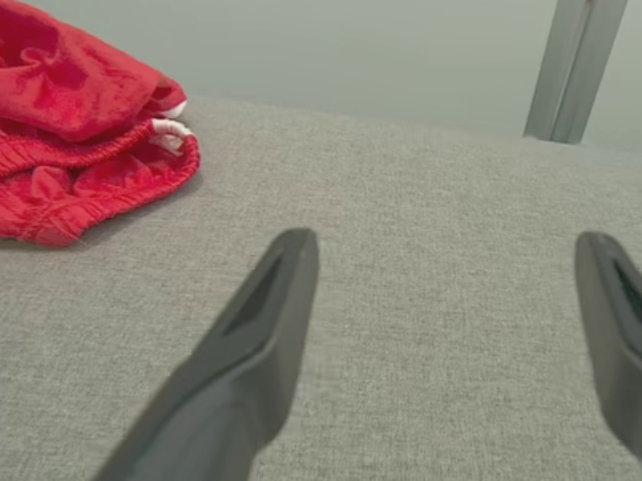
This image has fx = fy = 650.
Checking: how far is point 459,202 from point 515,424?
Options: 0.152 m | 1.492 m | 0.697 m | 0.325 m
0.152 m
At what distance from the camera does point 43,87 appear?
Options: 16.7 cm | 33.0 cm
33.0 cm
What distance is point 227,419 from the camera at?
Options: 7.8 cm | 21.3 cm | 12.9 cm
7.8 cm
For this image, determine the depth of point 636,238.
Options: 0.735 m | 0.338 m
0.338 m
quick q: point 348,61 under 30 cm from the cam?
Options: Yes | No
No
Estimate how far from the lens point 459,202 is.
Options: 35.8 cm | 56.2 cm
35.8 cm
